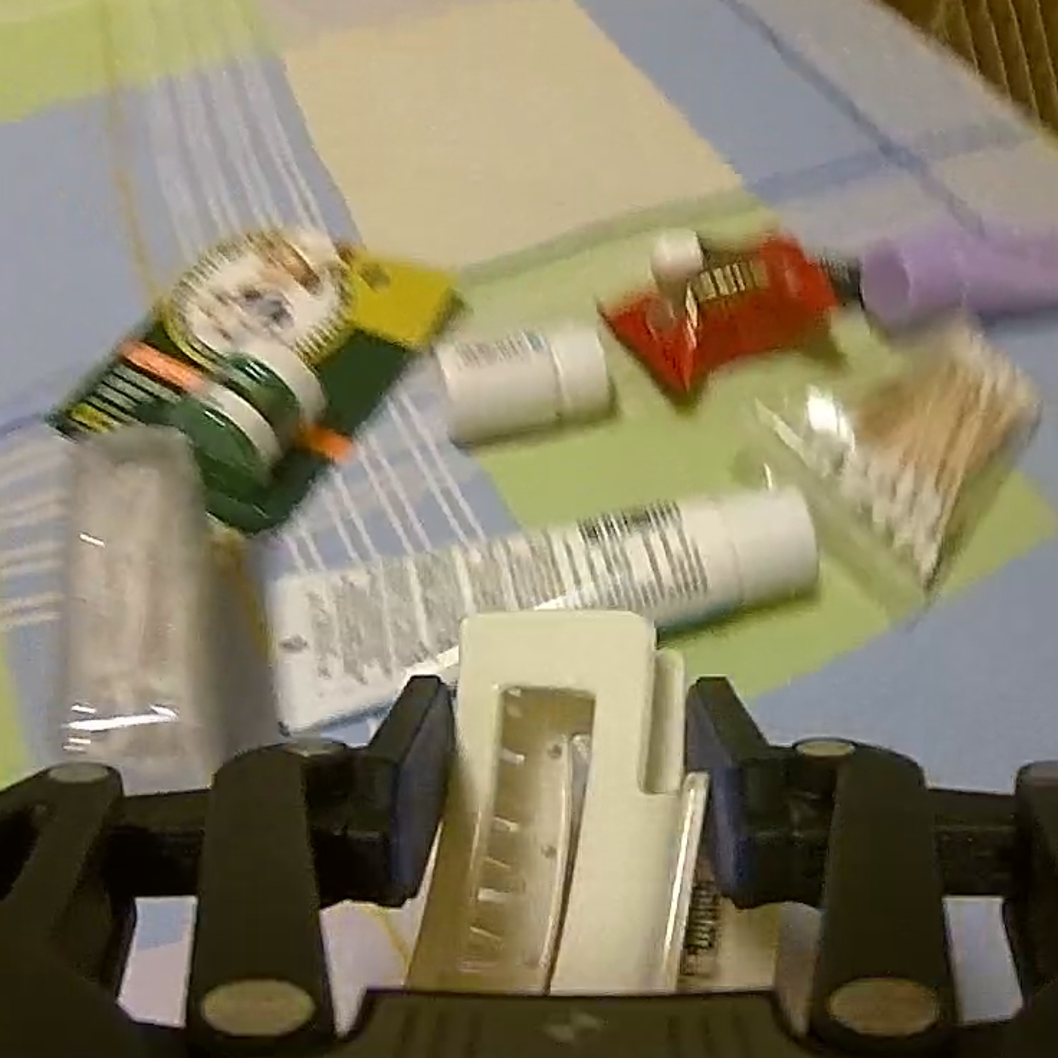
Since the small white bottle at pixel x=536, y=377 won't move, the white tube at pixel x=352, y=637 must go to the right in the image to meet it.
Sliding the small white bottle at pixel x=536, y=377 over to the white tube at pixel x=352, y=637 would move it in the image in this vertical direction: down.
